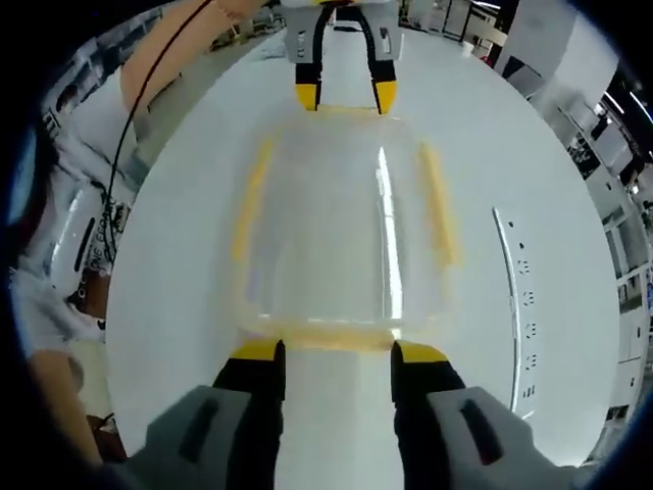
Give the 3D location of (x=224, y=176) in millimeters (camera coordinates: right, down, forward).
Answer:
(-151, -99, 251)

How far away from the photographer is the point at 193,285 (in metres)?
0.195

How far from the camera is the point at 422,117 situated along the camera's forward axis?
310 mm

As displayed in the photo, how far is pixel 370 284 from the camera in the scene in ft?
0.662

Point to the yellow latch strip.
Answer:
[332,337]

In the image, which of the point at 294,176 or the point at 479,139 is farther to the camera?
the point at 479,139

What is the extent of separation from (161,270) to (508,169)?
0.558 m

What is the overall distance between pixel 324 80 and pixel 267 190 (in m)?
0.320

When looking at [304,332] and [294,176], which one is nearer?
[304,332]

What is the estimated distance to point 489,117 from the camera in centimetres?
34.6

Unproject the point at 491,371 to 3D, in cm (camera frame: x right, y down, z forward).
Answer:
(17.1, 13.5, 16.4)

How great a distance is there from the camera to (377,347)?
7.05 inches

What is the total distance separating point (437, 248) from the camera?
217 mm

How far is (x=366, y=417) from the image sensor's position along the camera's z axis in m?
0.153

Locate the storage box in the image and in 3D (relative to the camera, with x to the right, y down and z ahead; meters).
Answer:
[342, 214], at (0.006, -0.036, 0.227)

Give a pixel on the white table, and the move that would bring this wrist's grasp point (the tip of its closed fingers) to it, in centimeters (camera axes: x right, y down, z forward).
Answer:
(173, 306), offset (-19.5, 0.9, 5.7)

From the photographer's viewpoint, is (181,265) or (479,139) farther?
(479,139)

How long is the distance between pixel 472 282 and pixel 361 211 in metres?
0.148

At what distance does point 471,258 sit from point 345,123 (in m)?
0.262

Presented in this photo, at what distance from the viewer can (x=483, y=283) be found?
0.663ft
